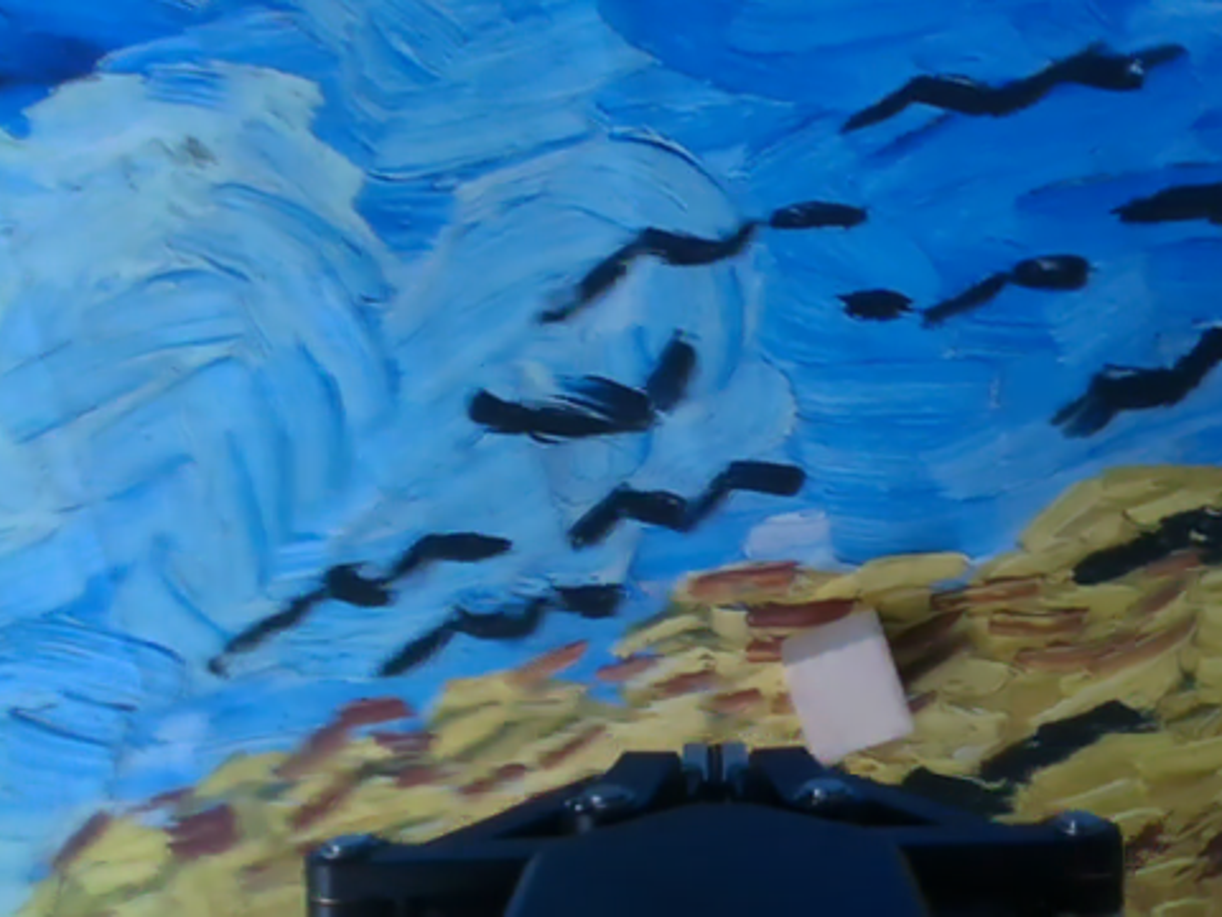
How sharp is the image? It is somewhat soft and slightly blurry, with little fine detail.
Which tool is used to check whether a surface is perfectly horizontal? A spirit level
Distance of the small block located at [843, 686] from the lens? 0.320 m
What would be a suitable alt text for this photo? A black robot gripper near a small pale block on a painting-like surface of blue sky, dark birds and yellow field.
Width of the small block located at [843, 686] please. 0.030 m
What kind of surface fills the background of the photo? A painted or printed picture with thick brushstrokes
